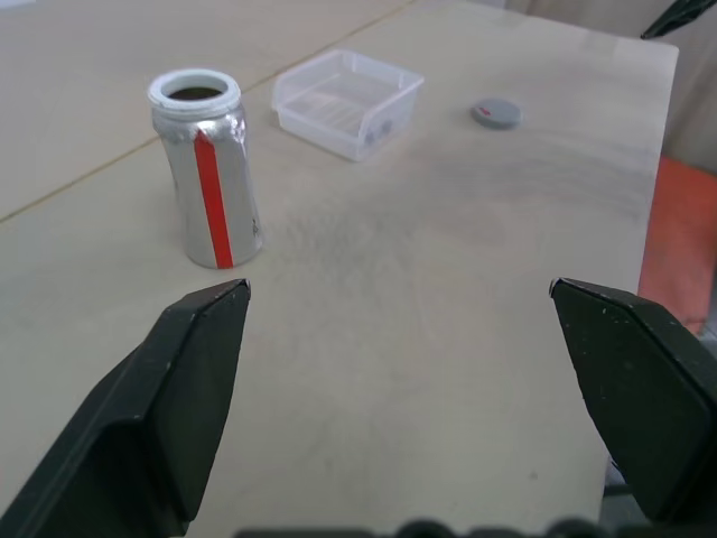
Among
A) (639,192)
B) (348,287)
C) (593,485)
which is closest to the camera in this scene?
(593,485)

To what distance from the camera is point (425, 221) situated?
316mm

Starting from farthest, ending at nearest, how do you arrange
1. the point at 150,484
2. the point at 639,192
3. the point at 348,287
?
the point at 639,192
the point at 348,287
the point at 150,484

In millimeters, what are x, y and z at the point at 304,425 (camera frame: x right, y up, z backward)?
(-26, -71, -204)

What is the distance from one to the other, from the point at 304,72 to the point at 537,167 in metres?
0.226

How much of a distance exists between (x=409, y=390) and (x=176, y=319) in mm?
167

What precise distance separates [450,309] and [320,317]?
0.251 ft

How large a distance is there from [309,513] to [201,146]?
0.178 meters

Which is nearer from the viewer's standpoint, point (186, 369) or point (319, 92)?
point (186, 369)

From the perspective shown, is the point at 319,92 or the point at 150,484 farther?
the point at 319,92

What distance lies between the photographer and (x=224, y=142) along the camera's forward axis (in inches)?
8.93

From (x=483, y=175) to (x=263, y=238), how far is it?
0.614 feet

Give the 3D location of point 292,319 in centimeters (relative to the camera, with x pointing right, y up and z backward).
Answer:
(-3.7, -2.7, -24.8)

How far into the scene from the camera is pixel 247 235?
0.268 meters

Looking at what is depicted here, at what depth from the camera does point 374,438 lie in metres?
0.203

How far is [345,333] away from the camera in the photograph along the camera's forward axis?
0.243 metres

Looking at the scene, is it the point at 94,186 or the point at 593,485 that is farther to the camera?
the point at 94,186

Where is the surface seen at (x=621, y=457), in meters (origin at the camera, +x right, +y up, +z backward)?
(0.045, -0.032, -0.075)

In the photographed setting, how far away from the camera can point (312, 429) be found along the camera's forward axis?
0.667 ft

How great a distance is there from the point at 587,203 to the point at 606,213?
1.6 centimetres

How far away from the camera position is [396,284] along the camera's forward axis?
27.2cm

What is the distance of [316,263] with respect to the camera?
0.279 meters

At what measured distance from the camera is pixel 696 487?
0.061 meters
